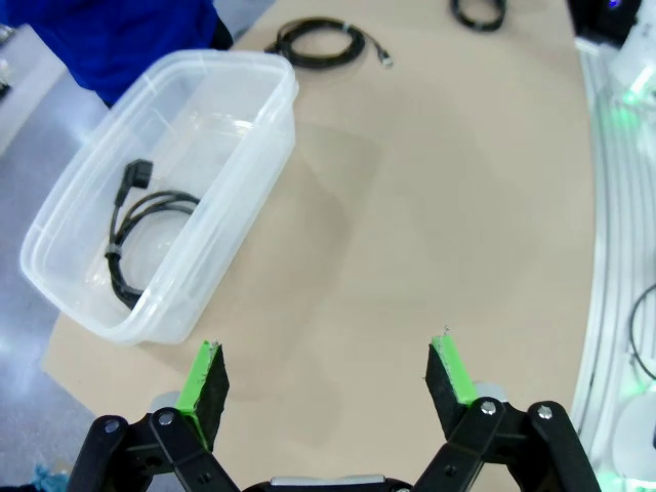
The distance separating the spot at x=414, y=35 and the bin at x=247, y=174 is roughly 41.4 cm.
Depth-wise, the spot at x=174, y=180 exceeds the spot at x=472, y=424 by 35.6 cm.
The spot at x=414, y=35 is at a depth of 53.2 cm.
